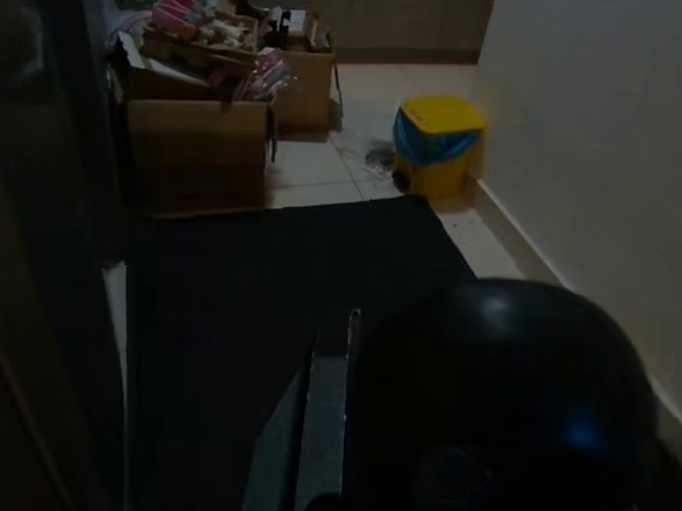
If you stretched a string from the spot at pixel (258,105) straight to the spot at pixel (238,36), how long would it be? Answer in a sentence.
Measured in 3D, the distance from the spot at pixel (258,105) to the spot at pixel (238,36) is 0.22 metres.

Compared with the spot at pixel (258,105), is the spot at pixel (265,494) farther from the camera?
No

How much distance separates the camera from the spot at pixel (266,108)? Answer in a sentence.
The scene depth at the spot at pixel (266,108) is 1.36 metres.

